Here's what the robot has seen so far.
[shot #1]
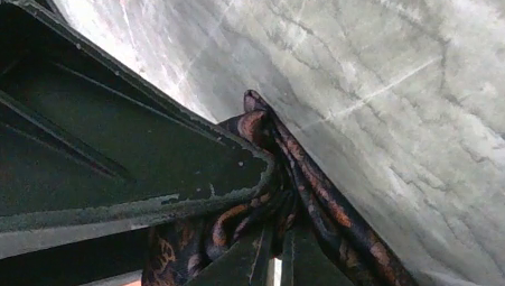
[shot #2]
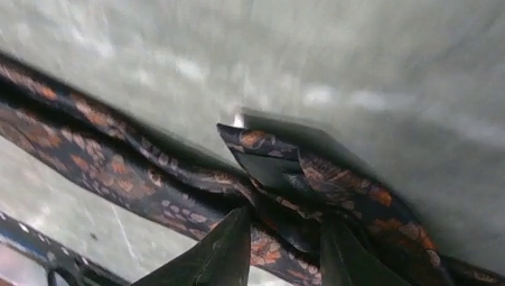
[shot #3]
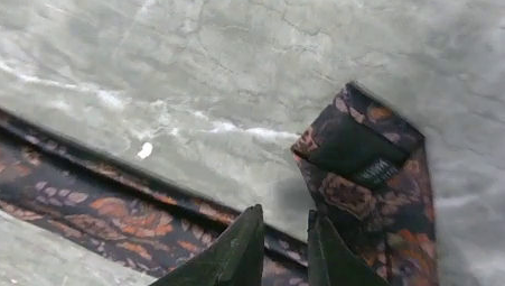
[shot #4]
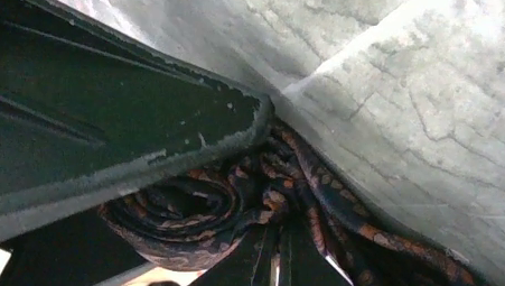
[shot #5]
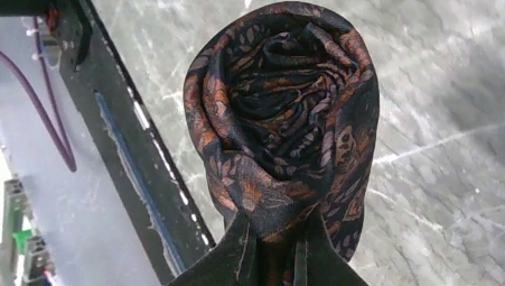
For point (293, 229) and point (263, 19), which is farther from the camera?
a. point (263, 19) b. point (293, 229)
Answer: a
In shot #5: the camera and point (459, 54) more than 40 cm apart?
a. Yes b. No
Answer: b
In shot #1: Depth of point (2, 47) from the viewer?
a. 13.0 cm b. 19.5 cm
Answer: a
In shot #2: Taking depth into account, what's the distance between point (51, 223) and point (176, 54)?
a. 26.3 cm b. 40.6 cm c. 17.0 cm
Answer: a
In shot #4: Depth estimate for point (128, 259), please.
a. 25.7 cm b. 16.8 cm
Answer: b
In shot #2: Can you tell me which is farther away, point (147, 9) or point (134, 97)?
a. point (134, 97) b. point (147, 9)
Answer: a
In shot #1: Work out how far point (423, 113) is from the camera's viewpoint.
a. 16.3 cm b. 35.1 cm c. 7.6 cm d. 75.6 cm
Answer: c
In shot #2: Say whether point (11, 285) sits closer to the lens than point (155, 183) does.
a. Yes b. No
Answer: b
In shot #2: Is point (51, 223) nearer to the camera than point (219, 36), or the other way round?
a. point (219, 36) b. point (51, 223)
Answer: a
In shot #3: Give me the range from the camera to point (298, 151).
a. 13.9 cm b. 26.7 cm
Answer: a
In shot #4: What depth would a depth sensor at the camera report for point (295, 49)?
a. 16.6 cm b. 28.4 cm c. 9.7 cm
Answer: c
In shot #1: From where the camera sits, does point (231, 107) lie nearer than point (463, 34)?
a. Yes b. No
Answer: b
